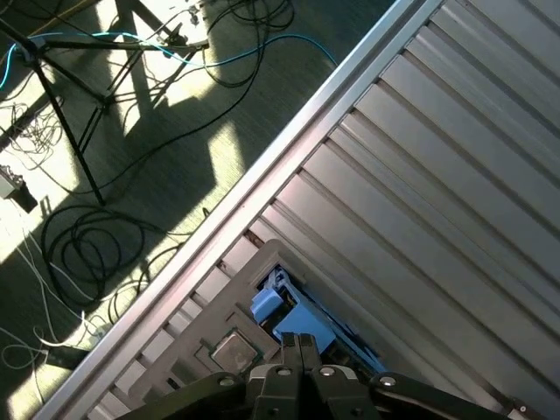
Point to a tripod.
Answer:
(80,131)

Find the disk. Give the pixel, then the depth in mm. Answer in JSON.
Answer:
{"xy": [297, 323], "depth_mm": 178}

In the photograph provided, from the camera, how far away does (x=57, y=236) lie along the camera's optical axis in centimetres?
118.3

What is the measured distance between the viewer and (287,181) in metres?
0.344

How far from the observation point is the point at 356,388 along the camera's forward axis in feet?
0.328

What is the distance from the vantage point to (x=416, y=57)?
345 mm

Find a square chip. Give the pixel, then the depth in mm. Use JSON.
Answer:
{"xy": [234, 353], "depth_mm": 314}

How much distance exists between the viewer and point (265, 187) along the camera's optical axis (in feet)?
1.119

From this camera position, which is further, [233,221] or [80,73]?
[80,73]

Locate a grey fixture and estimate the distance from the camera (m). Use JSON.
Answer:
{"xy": [220, 298], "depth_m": 0.329}

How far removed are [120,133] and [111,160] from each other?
0.098 m

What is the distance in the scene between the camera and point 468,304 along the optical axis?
13.24 inches

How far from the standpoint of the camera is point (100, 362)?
333 millimetres

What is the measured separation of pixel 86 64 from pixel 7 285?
0.813 metres

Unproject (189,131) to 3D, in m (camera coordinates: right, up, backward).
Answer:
(-0.312, 0.286, -1.188)

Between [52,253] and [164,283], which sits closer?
[164,283]

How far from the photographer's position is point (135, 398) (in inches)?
12.56

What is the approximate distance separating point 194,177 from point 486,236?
0.990 metres

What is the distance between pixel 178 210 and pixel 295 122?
3.010 ft

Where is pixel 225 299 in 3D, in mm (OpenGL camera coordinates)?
(-52, -81, -328)
